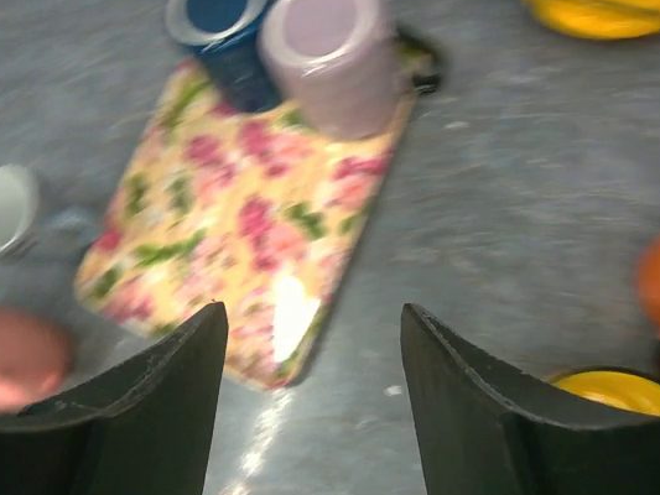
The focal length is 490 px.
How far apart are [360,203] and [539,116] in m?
0.14

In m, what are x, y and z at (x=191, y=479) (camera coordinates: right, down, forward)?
(-0.030, 0.051, 0.104)

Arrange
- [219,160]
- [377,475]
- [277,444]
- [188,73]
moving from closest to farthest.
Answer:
[377,475] < [277,444] < [219,160] < [188,73]

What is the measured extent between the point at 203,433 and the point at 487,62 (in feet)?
1.18

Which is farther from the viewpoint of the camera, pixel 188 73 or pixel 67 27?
pixel 67 27

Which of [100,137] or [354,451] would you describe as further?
[100,137]

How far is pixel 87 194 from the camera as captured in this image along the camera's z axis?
0.45 metres

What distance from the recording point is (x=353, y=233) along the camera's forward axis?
0.37 meters

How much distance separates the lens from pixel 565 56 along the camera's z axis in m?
0.36

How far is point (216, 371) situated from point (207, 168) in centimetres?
30.9

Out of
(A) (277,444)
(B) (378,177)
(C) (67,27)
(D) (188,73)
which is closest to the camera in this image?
(A) (277,444)

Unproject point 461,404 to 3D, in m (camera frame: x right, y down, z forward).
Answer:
(0.024, 0.028, 0.087)

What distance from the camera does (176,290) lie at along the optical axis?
39.1cm

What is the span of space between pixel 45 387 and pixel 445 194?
13.08 inches

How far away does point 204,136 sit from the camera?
422 millimetres

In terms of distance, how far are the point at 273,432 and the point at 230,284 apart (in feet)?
0.38

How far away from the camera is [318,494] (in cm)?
32.9

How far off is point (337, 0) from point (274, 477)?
12.91 inches

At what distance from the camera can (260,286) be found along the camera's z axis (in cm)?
37.4

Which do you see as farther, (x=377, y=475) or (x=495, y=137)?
(x=495, y=137)

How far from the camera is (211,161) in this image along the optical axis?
413mm

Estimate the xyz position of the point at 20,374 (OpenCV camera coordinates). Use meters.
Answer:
(-0.224, 0.092, 0.341)

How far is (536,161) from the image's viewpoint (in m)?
0.35
